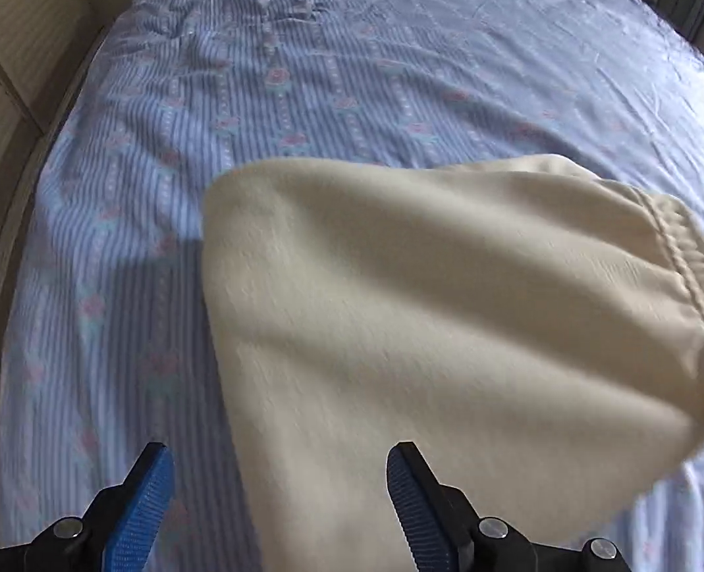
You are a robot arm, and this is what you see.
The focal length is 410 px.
Input: Estimate the real-world distance between pixel (427, 536) and pixel (356, 547). Measure in centimetres.
Output: approximately 8.6 cm
Input: Estimate the camera's range to pixel (92, 486). Measure in centimetres.
Output: approximately 17.4 cm
Input: Pixel (92, 486) to pixel (284, 334), how far in centimetres?
Output: approximately 14.6 cm
Input: Tell me the distance between the camera and pixel (427, 536). Measure in centimetres.
Output: approximately 7.6 cm
